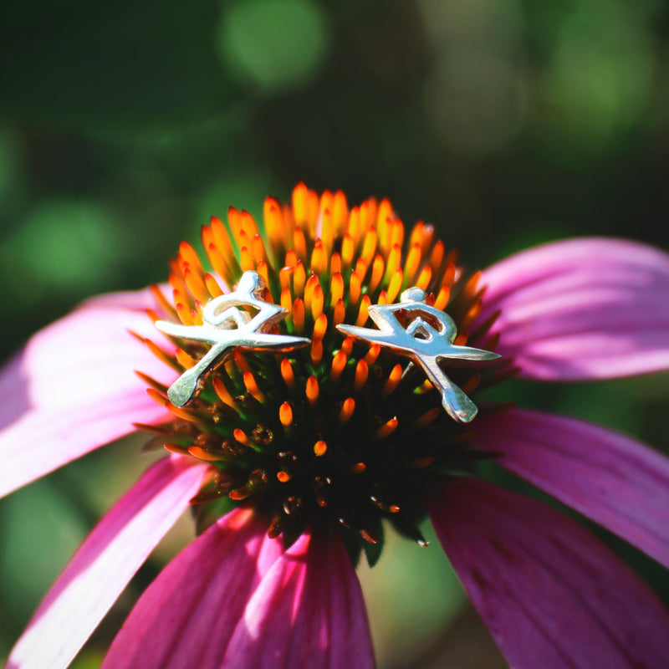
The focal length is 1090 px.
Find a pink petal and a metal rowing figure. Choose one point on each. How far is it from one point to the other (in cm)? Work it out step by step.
Pink petal: pixel (304, 613), depth ≈ 9.0 cm
Metal rowing figure: pixel (422, 344), depth ≈ 9.6 cm
Gap in the image plane ≈ 2.4 cm
Depth gap = 9.6 - 9.0 = 0.6 cm
Straight-line distance = √(gap in the image plane² + depth gap²) = √(2.4² + 0.6²) = 2.5 cm
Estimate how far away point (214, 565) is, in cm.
9.5
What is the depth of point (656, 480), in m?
0.103
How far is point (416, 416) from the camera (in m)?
0.100
